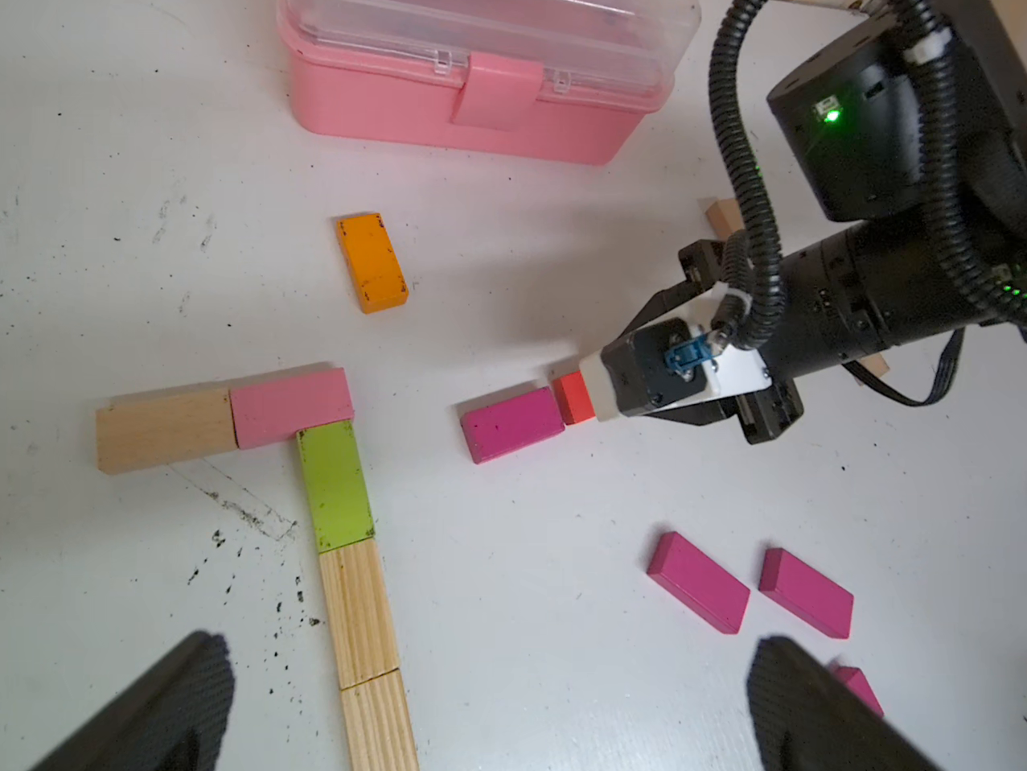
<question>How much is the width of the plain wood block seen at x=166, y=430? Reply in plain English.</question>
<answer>It measures about 3.1 cm.</answer>
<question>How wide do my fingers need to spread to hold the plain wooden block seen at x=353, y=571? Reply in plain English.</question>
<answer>Something like 3.0 cm.</answer>
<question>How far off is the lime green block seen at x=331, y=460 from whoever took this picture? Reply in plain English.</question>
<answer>Maybe 28.3 cm.</answer>
